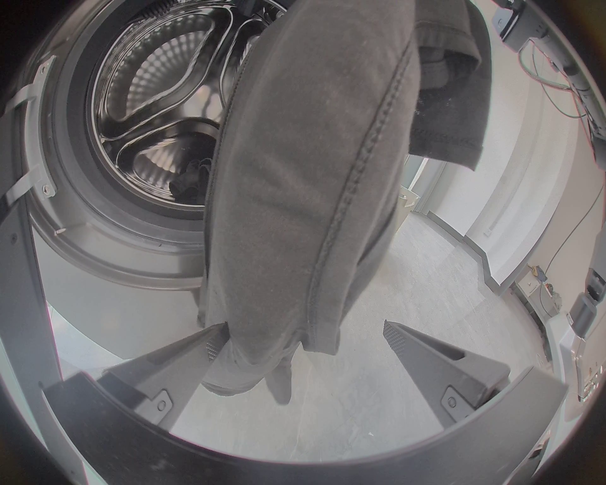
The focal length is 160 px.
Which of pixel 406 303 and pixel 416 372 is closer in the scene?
pixel 416 372

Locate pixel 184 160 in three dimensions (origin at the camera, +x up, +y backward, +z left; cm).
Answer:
(19.6, -31.3, 28.3)

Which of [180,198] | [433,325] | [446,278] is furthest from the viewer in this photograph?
[446,278]

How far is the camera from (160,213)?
0.17m

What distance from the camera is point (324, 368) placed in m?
0.36

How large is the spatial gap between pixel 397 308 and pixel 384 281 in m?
0.14

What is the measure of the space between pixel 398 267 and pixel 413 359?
34.65 inches

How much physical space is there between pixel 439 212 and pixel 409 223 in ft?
2.39

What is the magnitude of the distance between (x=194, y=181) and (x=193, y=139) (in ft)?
0.50

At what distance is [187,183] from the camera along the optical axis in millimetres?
245

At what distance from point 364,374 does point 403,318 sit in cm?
30.2

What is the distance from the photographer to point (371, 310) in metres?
0.55

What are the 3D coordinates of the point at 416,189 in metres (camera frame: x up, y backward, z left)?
(0.606, -1.610, -1.317)

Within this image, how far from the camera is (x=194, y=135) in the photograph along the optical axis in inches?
11.60

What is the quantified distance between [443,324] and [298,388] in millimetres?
711

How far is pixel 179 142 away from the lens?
0.941 ft

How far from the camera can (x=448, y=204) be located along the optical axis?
1.56 m

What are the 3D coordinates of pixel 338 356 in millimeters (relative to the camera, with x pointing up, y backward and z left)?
(-321, -394, -100)

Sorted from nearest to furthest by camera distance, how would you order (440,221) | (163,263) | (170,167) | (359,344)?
(163,263) < (170,167) < (359,344) < (440,221)

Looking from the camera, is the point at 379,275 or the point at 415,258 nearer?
the point at 379,275

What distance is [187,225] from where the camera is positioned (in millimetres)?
181

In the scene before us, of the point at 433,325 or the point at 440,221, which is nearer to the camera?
the point at 433,325

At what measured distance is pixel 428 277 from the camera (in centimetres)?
81.6
